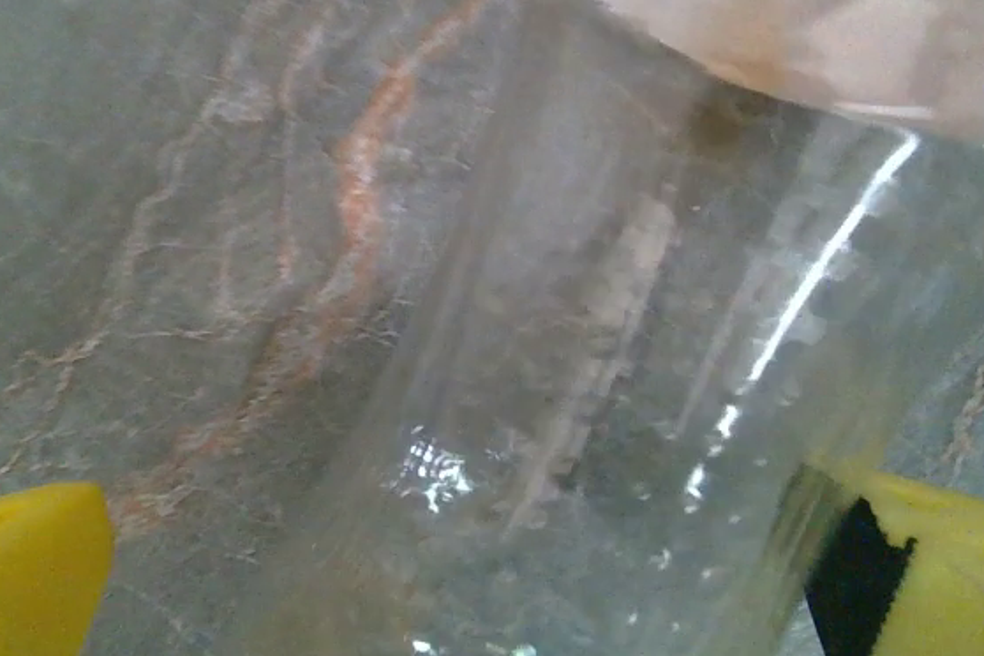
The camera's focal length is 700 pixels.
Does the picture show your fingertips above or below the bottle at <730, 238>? below
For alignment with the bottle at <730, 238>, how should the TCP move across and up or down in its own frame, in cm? right by 4.6 centimeters / up by 2.3 centimeters
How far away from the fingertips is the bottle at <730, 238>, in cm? 6.2 centimeters
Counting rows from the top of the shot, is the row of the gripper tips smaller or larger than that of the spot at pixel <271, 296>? larger
